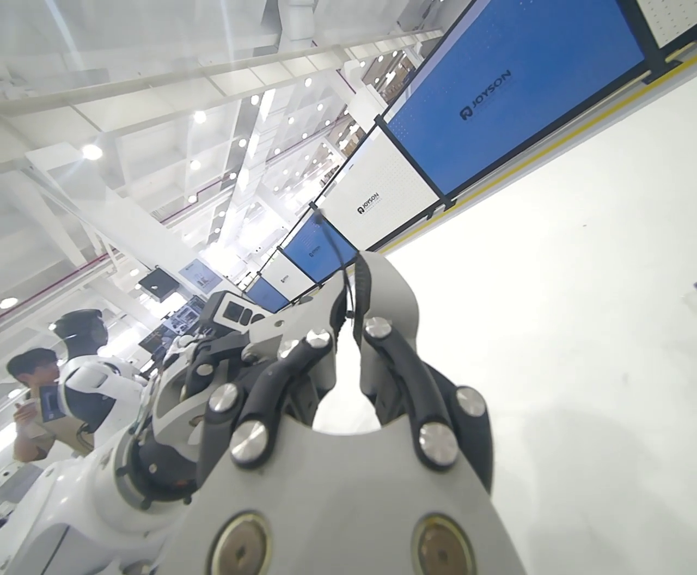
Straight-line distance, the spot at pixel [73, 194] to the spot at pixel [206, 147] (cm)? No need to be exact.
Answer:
295 cm.
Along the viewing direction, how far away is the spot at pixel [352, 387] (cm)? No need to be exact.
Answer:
37 cm.
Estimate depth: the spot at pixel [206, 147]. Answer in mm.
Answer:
6246 mm.
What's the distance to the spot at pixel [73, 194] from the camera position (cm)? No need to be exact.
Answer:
431 cm.
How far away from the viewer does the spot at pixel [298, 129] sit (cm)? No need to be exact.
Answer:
718 cm.
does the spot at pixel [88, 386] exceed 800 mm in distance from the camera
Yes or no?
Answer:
Yes.
